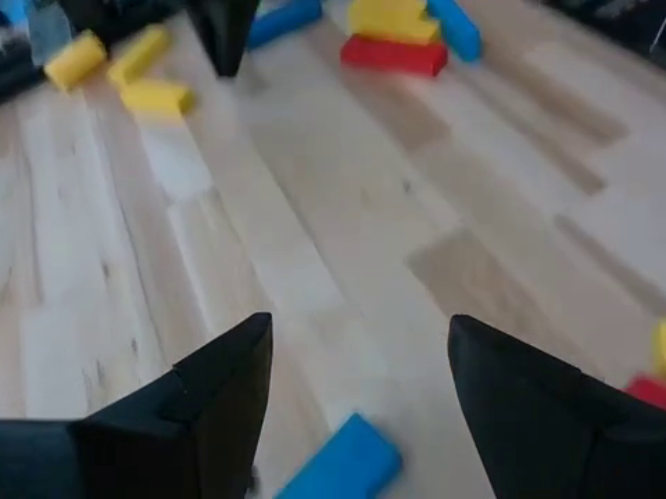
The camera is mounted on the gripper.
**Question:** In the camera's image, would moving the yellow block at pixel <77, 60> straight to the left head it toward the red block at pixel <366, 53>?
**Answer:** no

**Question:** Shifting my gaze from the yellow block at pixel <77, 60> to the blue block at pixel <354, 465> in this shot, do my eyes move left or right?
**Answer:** right

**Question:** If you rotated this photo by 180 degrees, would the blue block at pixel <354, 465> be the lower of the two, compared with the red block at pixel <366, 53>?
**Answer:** no

